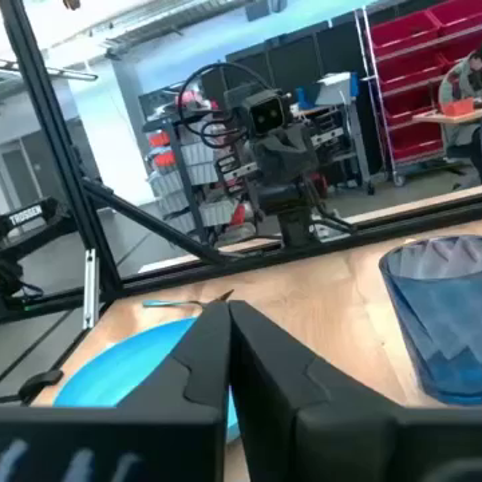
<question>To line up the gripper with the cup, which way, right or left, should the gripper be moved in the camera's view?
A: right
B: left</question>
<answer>A: right</answer>
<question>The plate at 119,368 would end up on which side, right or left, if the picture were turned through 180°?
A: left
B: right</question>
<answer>B: right</answer>
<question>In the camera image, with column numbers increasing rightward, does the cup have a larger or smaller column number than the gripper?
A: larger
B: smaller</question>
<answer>A: larger</answer>
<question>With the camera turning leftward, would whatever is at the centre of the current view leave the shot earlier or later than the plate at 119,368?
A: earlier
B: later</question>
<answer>A: earlier</answer>
